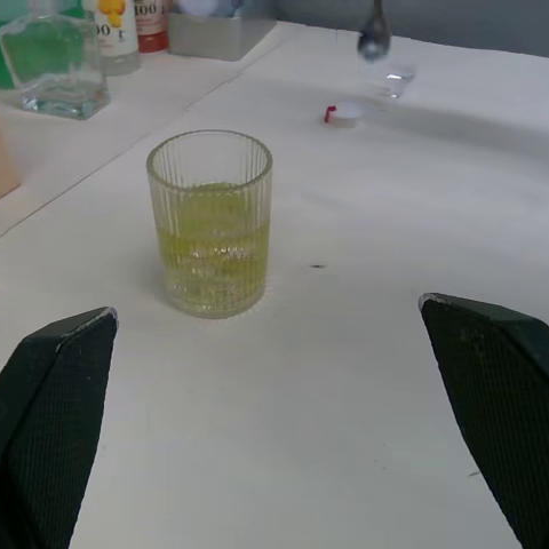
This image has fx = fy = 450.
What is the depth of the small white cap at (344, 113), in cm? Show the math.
True size ~ 3.5 cm
Edge pixels: (327, 111), (362, 116)
Size in pixels = sqrt((362 - 327)**2 + (116 - 111)**2) = 35 px
Depth = focal length * true size / size in pixels = 450 * 3.5 / 35 = 45.0 cm
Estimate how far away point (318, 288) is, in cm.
30.0
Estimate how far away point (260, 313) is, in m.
0.29
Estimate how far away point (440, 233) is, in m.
0.33
